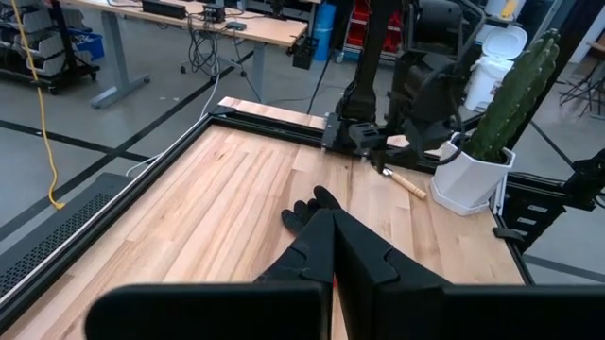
distance from camera to the spot at column 270, row 51 = 4.28 m
distance from camera to the spot at column 133, row 85 = 2.82 m
distance from camera to the spot at column 378, row 257 = 0.07 m
distance from camera to the spot at column 206, row 158 = 0.71 m
distance from camera to the spot at column 300, row 48 = 2.16 m
